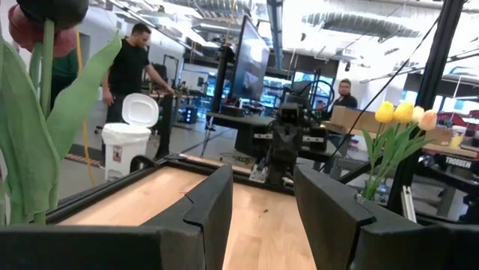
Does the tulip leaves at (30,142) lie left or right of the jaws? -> left
